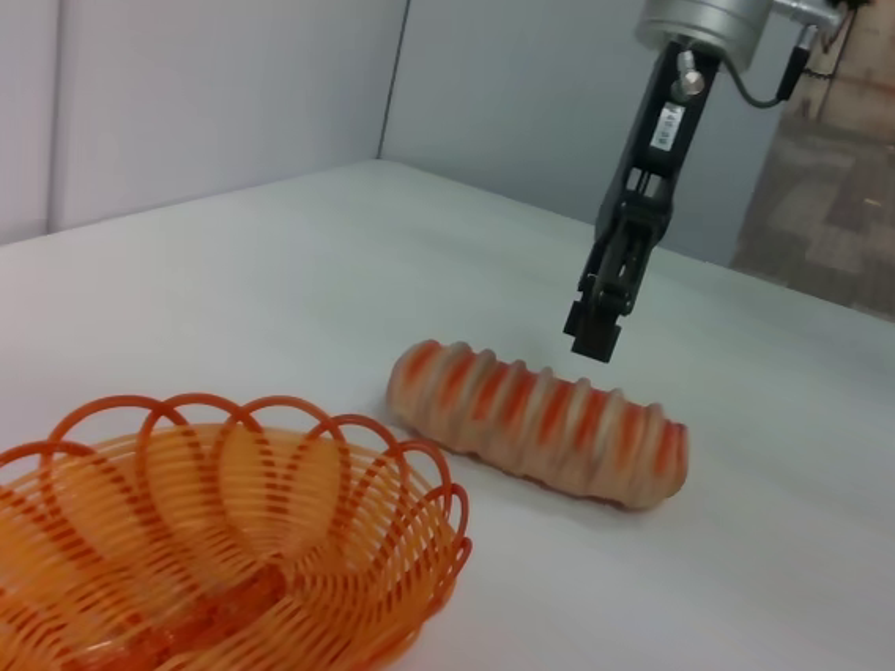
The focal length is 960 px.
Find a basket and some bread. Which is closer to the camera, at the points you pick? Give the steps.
Basket: at (232, 544), depth: about 32.5 cm
Bread: at (569, 435), depth: about 41.2 cm
Depths: 32.5 < 41.2
Closer to the camera: basket
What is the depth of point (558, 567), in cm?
37.1
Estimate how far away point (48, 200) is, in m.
0.56
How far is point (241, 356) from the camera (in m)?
0.48
